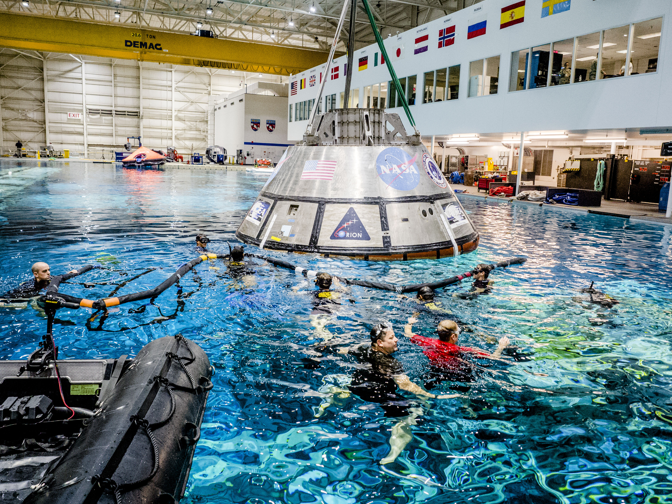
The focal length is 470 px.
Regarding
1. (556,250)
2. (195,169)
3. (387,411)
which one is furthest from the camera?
(195,169)

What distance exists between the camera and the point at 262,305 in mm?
6839

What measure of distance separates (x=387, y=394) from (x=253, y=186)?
23438 millimetres

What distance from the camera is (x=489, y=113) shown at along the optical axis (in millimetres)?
22654

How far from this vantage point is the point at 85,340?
220 inches

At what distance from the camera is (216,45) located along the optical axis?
114 feet

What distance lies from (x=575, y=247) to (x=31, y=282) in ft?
37.8

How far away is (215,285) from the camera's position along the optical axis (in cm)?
771

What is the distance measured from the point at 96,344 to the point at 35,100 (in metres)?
54.8

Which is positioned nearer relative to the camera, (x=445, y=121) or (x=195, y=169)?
(x=445, y=121)

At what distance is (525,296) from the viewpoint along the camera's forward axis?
7455 millimetres

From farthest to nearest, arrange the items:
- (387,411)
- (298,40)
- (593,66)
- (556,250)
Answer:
1. (298,40)
2. (593,66)
3. (556,250)
4. (387,411)

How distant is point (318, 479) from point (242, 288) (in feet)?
14.9

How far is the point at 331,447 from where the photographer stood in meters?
3.67

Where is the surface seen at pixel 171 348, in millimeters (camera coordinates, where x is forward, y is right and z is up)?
(3646, -1275, -747)

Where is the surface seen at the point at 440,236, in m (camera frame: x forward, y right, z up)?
(8.63, 1.93, 0.28)

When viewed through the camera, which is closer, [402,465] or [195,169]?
[402,465]

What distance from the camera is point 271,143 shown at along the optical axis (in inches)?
2007

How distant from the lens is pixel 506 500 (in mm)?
3162

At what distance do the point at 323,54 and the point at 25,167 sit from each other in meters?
23.4

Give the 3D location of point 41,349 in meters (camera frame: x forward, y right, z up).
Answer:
(3.69, -2.31, -0.76)

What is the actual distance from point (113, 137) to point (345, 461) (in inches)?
2247

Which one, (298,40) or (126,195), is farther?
(298,40)
